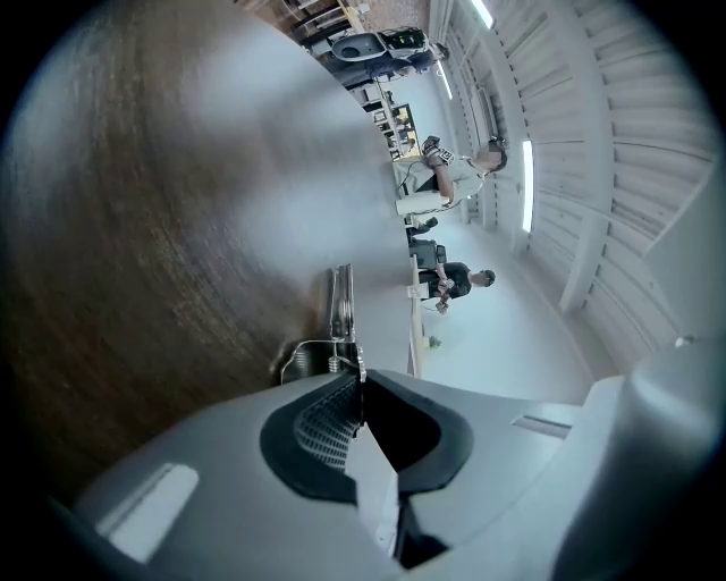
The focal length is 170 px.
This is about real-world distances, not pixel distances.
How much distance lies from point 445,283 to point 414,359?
97.2 centimetres

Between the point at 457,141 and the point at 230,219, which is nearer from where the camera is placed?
the point at 230,219

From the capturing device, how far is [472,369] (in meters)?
1.615

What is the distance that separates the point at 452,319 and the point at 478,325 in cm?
37.3

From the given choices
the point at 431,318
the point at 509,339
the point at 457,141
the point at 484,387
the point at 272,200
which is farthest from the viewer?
the point at 457,141

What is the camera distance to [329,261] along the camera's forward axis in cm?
16.8

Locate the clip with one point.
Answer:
[339,303]

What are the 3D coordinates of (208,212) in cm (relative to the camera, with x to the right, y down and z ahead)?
(-7.5, -3.6, 6.4)

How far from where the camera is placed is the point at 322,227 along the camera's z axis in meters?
0.160

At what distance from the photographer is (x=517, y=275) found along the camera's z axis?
246.0 cm

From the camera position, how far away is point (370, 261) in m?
0.291

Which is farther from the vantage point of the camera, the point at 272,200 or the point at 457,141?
the point at 457,141

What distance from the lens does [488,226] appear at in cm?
431.0

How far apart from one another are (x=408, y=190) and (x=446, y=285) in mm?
1265

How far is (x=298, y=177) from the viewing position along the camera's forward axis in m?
0.128

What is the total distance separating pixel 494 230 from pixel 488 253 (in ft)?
4.940

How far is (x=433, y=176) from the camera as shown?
99.8cm

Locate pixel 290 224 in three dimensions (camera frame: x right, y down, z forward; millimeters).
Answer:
(-53, -47, 119)
